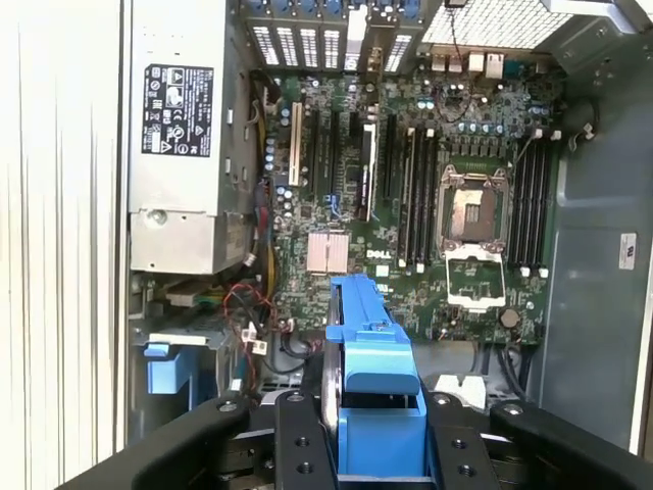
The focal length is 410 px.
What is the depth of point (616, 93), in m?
0.360
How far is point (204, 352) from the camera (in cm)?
37.6
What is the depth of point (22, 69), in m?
0.294
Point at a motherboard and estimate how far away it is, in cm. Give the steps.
Position in the image: (413, 181)
Endpoints: (274, 193), (550, 207)
Span in the image = √((550 - 274)² + (207 - 193)²) = 276 px
Physical span ≈ 30.6 cm
Depth = focal length · physical span / span in the image = 410 · 30.6 / 276 = 45.5 cm
